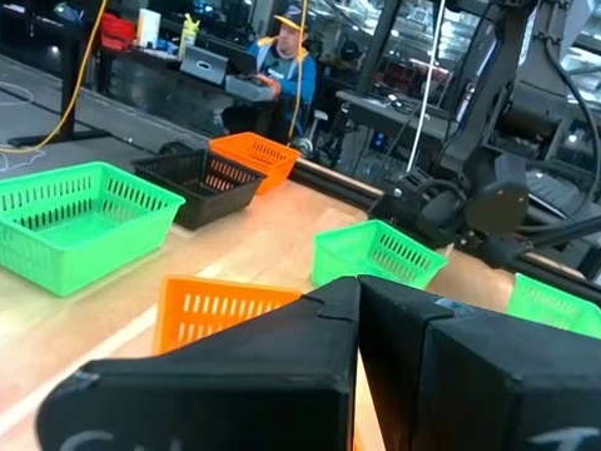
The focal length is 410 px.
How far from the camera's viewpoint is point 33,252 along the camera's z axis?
1.036 feet

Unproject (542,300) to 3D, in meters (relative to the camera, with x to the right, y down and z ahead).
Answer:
(0.323, 0.099, 0.523)

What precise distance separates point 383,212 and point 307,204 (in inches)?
5.12

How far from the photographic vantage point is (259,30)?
2411 mm

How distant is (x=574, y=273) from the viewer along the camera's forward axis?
2.390 feet

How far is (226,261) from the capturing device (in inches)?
17.85

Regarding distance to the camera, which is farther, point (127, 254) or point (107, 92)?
point (107, 92)

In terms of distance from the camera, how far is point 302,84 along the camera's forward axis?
2321 mm

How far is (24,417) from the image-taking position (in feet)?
0.773

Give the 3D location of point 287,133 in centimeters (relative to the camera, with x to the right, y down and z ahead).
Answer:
(-7.3, -53.2, 235.4)

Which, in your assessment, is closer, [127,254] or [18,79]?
[127,254]

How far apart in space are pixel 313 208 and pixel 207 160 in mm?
186

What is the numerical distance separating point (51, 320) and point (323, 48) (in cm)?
256.7

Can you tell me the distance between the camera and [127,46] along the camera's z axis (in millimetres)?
1966

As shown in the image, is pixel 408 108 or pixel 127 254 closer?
pixel 127 254

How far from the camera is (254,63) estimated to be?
1937mm

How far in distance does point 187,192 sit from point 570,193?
1.056 metres
